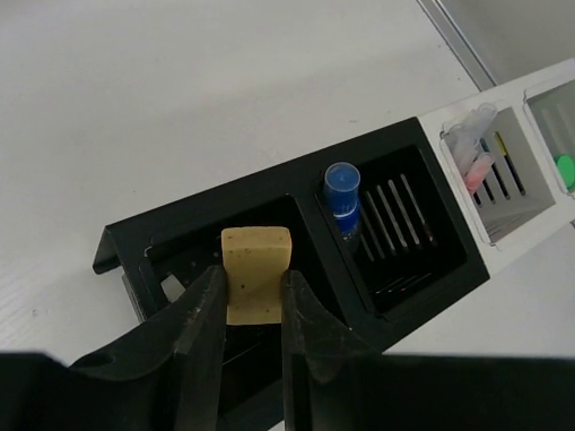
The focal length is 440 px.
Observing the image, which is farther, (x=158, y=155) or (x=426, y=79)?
(x=426, y=79)

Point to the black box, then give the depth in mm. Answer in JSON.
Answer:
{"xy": [195, 222], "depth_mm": 188}

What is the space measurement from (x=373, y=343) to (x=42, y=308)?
201 millimetres

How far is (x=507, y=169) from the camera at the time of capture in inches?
12.65

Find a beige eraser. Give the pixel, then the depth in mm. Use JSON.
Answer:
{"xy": [256, 273], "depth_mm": 138}

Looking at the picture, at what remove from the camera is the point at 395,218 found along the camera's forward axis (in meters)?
0.284

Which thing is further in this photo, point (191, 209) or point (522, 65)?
point (522, 65)

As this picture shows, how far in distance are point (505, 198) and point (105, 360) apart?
32.4 centimetres

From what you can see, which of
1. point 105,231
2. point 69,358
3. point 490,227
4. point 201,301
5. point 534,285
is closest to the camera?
point 201,301

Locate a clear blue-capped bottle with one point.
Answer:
(341, 191)

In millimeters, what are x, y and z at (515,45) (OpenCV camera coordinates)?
(282, -209, 558)

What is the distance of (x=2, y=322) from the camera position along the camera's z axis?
25.4 centimetres

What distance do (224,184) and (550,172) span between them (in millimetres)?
233

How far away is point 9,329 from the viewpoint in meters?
0.255

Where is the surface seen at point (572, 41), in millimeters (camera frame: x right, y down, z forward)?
(325, -199, 518)

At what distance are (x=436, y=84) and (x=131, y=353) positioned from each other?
0.464 metres

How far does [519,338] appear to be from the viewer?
0.438m

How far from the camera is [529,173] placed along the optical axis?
12.17 inches

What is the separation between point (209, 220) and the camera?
191 millimetres

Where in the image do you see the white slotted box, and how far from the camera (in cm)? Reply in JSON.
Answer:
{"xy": [545, 204], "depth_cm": 30.6}

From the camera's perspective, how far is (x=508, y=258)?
0.889 feet
